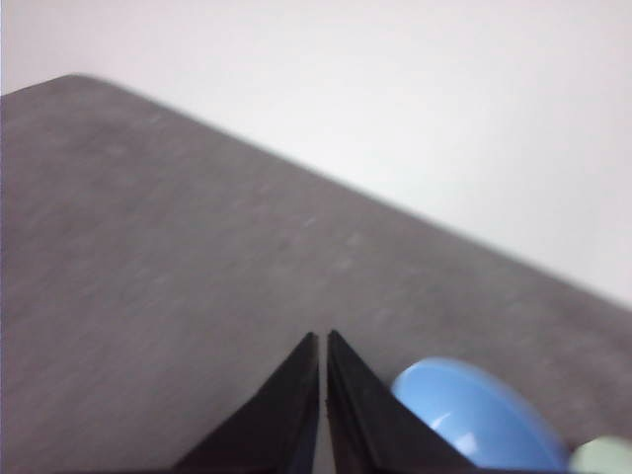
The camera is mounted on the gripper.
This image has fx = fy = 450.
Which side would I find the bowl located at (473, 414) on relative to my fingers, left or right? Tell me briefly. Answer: Right.
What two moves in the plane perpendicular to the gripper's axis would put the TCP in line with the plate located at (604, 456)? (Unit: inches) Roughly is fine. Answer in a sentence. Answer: 10 inches right and 10 inches down should do it.
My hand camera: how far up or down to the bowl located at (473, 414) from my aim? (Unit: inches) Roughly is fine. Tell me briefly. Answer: 7 inches down.
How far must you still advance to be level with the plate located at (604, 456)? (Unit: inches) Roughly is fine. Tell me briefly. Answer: Roughly 8 inches ahead of the tips.
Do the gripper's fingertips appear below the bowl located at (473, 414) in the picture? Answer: No.
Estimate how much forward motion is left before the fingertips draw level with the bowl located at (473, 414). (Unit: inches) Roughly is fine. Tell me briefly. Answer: 7 inches more.
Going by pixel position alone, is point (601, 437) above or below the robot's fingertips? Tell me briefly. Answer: Point (601, 437) appears below the robot's fingertips in the shot.
